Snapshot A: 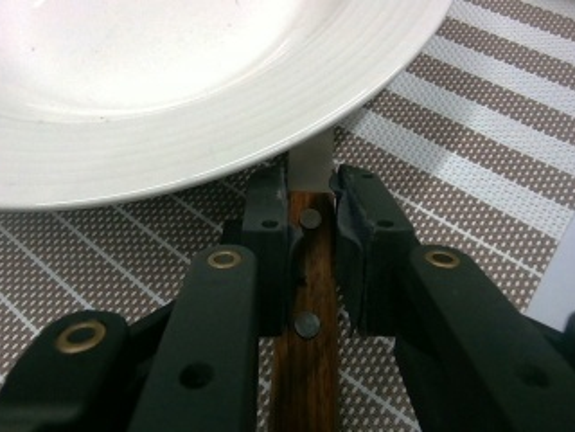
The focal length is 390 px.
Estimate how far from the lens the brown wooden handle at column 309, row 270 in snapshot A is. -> Roughly 93mm from the viewpoint.
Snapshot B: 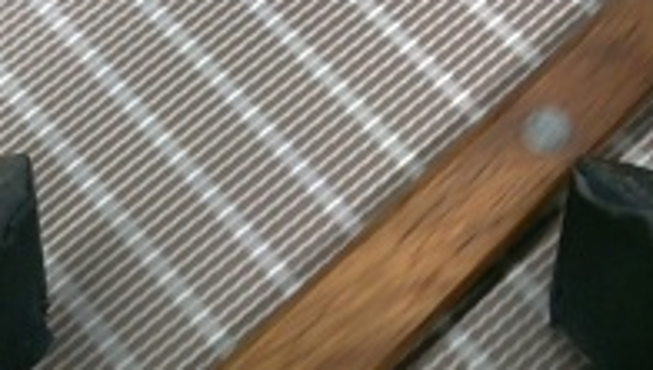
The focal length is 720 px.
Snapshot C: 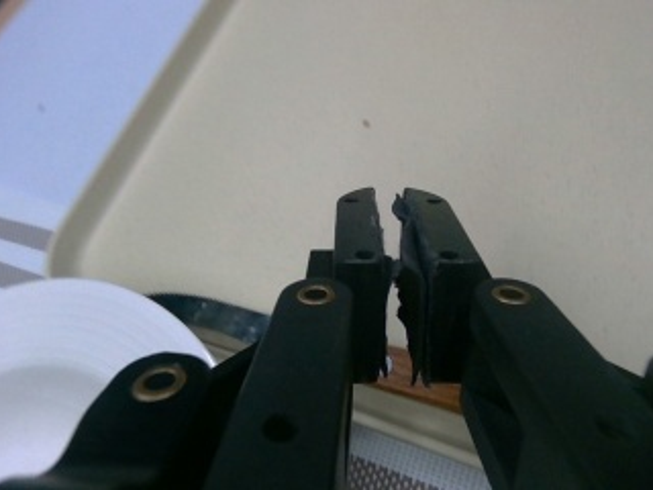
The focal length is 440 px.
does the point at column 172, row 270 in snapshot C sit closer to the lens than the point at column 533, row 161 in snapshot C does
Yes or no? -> No
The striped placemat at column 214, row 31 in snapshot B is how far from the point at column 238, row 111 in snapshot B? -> It comes to 14mm.
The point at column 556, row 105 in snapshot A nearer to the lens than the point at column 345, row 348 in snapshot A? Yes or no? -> No
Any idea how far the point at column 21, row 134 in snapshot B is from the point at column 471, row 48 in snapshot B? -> roughly 72mm
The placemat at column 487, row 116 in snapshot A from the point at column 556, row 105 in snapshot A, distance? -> Roughly 23mm.
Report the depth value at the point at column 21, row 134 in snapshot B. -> I'd say 109mm.
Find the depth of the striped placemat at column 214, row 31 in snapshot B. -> Looks like 116mm.
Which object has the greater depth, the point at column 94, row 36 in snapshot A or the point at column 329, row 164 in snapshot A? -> I'd go with the point at column 94, row 36 in snapshot A.
